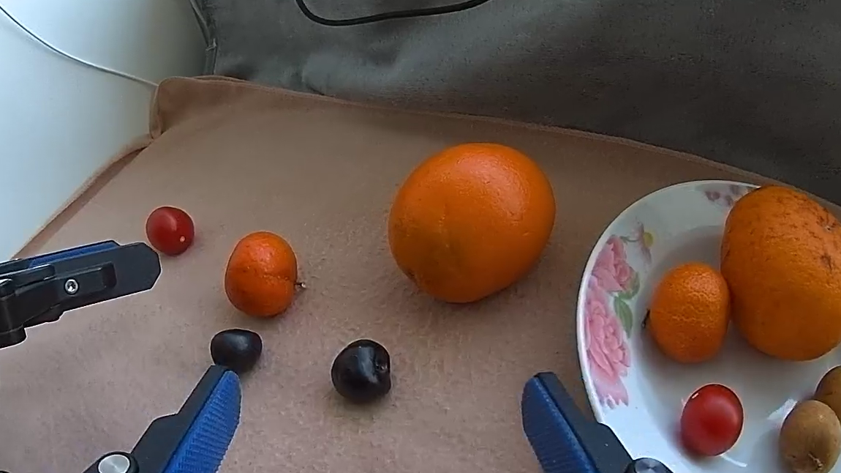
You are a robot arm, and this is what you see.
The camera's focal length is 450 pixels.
Camera's view: is rightward or leftward the way to push the cherry tomato at 713,414 so it ends up touching the small dark purple-black round fruit at 360,371? leftward
Taking error as where the robot ended minus where it should be, in image x increasing rightward: if it should be at the cherry tomato at 713,414 but ended at the large smooth orange at 469,222, is the error negative or positive? negative
If the picture were mirrored top-to-bottom, would the cherry tomato at 713,414 then sit nearer the top edge than the large smooth orange at 469,222? yes
Claim one: the large smooth orange at 469,222 is bigger than the small dark purple-black round fruit at 360,371. Claim two: the small dark purple-black round fruit at 360,371 is bigger than the large smooth orange at 469,222. Which claim is false, claim one or claim two? claim two
Would placing the small dark purple-black round fruit at 360,371 require more free space than placing the large smooth orange at 469,222? no
